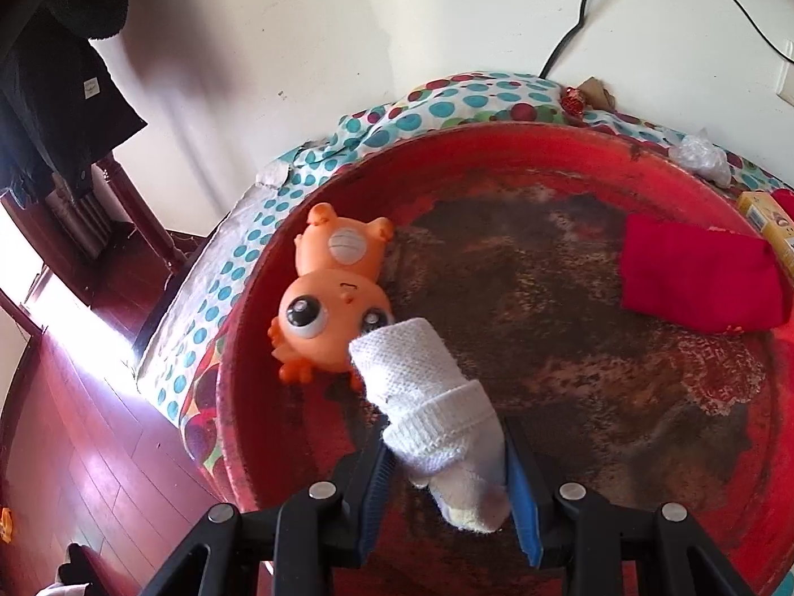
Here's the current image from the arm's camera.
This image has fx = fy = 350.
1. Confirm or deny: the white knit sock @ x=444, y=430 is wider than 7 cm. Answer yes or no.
no
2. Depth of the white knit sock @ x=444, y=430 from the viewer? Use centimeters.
9.5 cm or so.
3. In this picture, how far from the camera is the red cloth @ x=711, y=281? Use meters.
0.148 m from the camera.
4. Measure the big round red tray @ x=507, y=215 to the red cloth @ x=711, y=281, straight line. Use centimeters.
About 13.6 cm.
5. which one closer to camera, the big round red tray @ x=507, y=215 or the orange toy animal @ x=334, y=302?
It's the orange toy animal.
